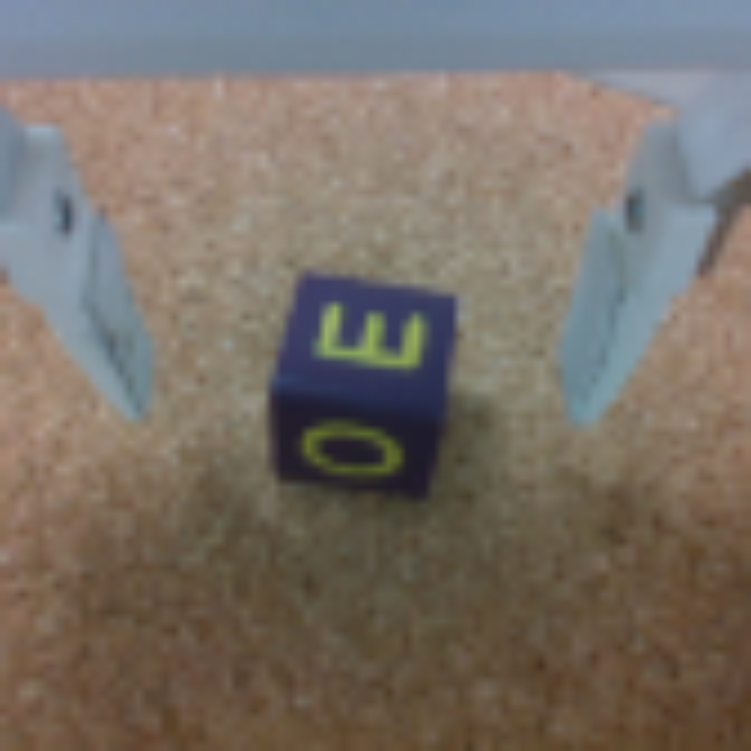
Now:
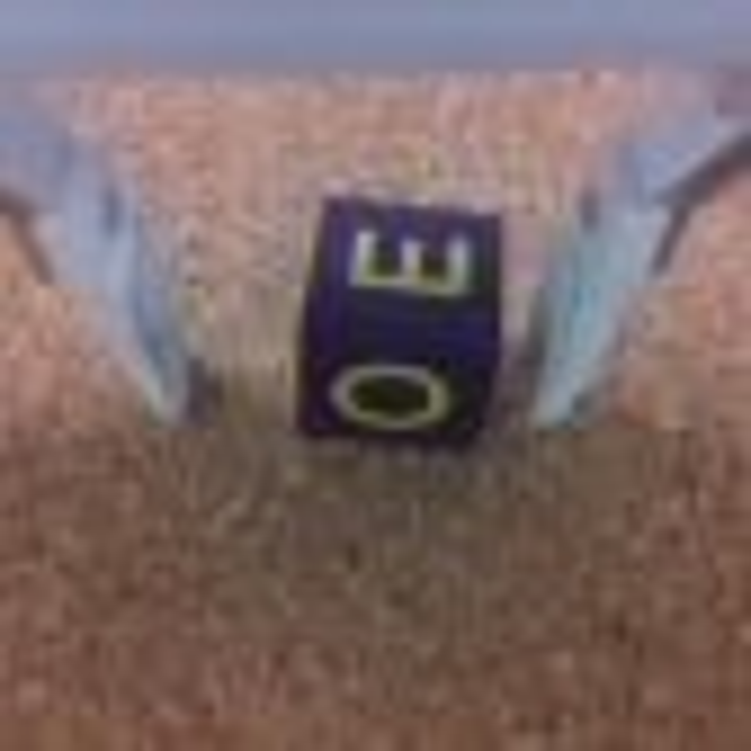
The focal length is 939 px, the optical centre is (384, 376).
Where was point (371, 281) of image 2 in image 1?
[334, 353]
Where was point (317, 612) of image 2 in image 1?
[276, 636]
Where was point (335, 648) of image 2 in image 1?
[288, 668]
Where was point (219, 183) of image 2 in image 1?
[222, 239]
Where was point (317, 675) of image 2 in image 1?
[271, 691]
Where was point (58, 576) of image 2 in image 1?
[56, 591]
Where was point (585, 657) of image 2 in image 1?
[505, 688]
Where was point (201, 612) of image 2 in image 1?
[175, 630]
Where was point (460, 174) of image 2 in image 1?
[441, 239]
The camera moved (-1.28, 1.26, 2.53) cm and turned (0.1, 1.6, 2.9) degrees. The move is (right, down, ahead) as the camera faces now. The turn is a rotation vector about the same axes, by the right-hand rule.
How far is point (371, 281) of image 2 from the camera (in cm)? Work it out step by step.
Same point in image 1: (334, 353)
Lens distortion: small
Without the rotation = (334, 353) rotated by (-0.1, -1.6, -2.9) degrees = (307, 358)
Disparity in y = 358 - 281 = 77 px
Pixels from centre = 358 - 376 = -18 px
Depth = (focal length · move down - pixels from centre · move ahead) / disparity = (939 · 1.26 - (-18) · 2.53) / 77 = (1183.14 - (-45.54)) / 77 = 1228.68 / 77 = 16.0 cm
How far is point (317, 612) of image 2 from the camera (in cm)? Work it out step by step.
Same point in image 1: (276, 636)
Lens distortion: small
Without the rotation = (276, 636) rotated by (-0.1, -1.6, -2.9) degrees = (263, 644)
Disparity in x = 263 - 317 = -54 px
Pixels from centre = 263 - 384 = -121 px
Depth = (focal length · move right - pixels from centre · move ahead) / disparity = (939 · (-1.28) - (-121) · 2.53) / (-54) = (-1201.92 - (-306.13)) / (-54) = -895.79 / (-54) = 16.6 cm
